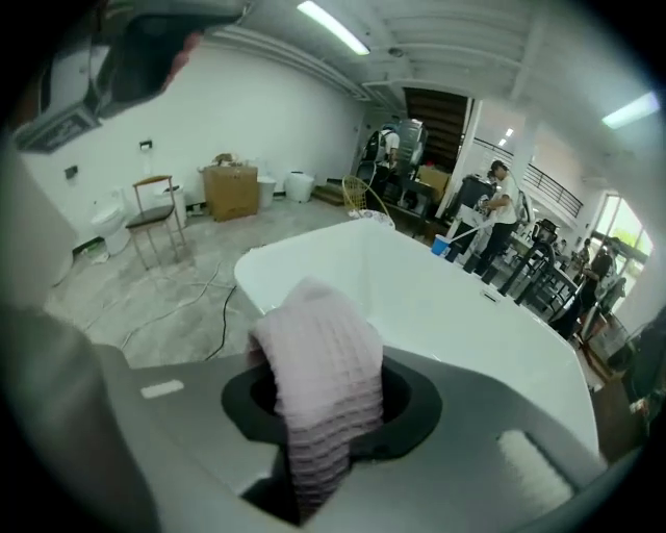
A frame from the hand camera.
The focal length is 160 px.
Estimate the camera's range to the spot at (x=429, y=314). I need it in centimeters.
Approx. 68.5 cm
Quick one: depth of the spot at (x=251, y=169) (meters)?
Approx. 1.652 m
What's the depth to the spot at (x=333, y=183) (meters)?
Approx. 3.713 m
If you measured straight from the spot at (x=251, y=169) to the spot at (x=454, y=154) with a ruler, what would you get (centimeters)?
Approx. 416.1 cm
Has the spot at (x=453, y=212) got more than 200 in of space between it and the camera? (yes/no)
No
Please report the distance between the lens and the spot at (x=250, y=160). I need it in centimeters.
Approx. 202.3 cm
